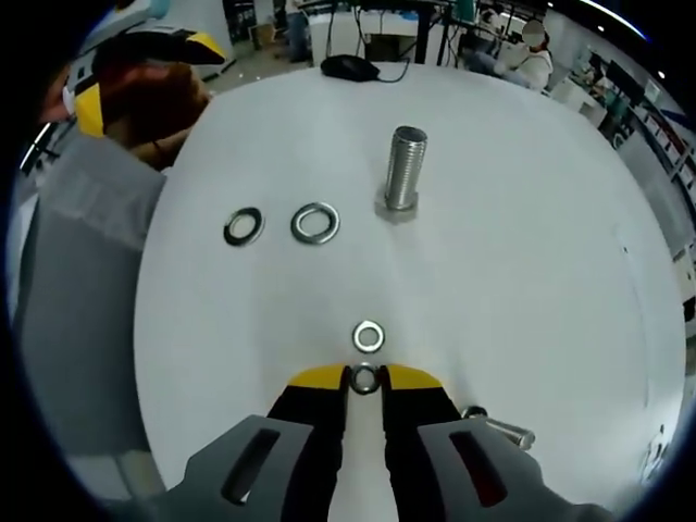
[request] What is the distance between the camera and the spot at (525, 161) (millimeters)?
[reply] 202mm
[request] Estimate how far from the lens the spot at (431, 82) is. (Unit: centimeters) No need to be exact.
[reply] 29cm
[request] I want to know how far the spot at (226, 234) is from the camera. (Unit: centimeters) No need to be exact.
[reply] 16cm
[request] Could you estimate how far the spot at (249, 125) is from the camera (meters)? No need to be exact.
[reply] 0.23m
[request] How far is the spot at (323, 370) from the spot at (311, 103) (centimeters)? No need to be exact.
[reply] 30cm
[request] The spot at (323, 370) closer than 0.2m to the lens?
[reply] yes
